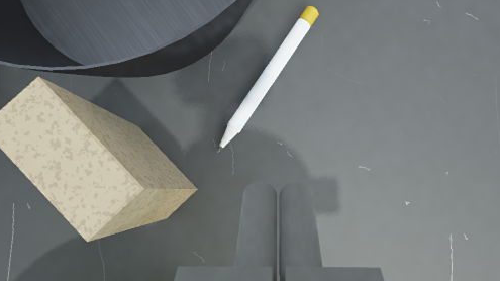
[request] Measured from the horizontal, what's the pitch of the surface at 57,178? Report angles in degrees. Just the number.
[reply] 0
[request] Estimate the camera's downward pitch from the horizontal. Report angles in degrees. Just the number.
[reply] 82
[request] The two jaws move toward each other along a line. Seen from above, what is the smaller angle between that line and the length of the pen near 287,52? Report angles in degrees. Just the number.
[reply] 57
